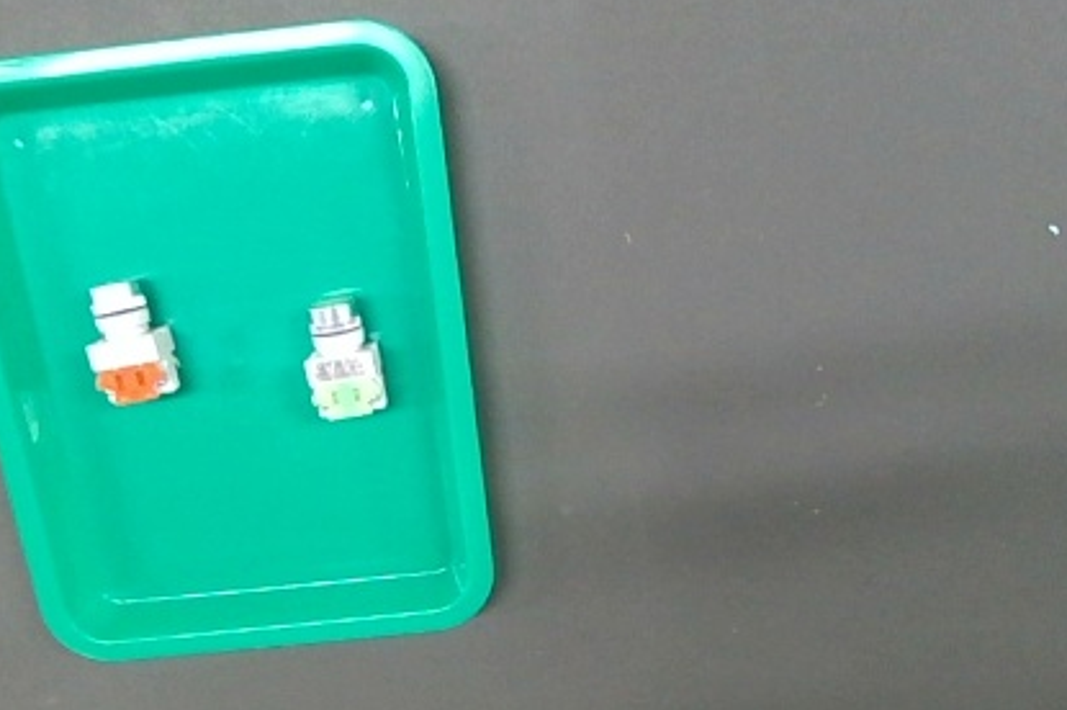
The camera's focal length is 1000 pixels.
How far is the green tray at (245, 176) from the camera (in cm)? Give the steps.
Real size ≈ 33.2 cm
Edges: (170, 43), (239, 649)
Size in the image = √((239 − 170)² + (649 − 43)²) = 610 px
Distance from the camera = focal length × real size / size in the image = 1000 × 33.2 / 610 = 54.4 cm
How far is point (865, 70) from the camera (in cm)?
51.8
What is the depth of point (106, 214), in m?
0.537
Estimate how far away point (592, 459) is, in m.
0.581
